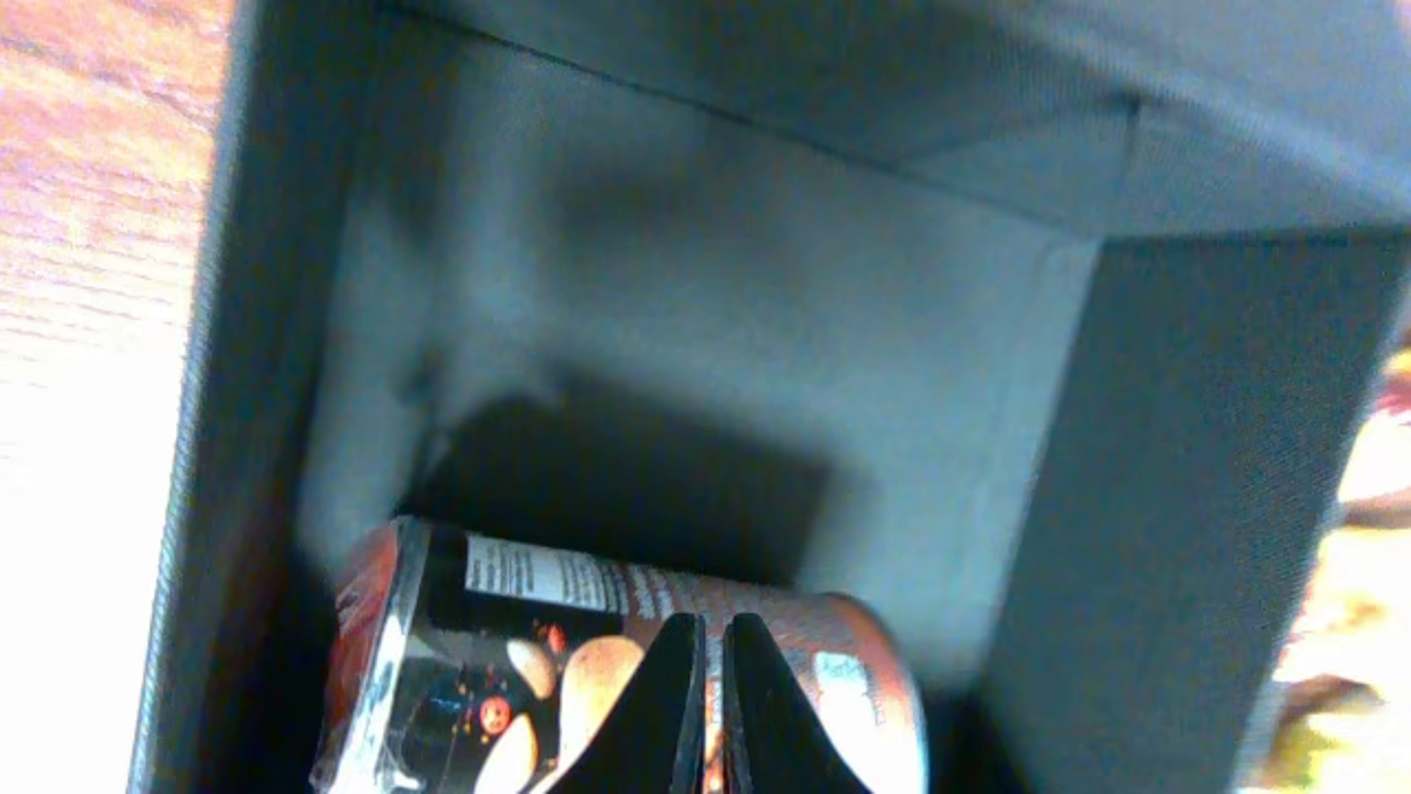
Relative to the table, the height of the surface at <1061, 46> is 7.1 cm.
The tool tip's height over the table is 7.9 cm.
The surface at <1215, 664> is 5.7 cm above the table.
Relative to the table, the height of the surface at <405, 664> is 5.9 cm.
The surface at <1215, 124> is 7.0 cm above the table.
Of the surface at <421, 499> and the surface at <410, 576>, the surface at <421, 499> is lower.
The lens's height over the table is 16.4 cm.
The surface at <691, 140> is 0.0 cm above the table.
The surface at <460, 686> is 6.0 cm above the table.
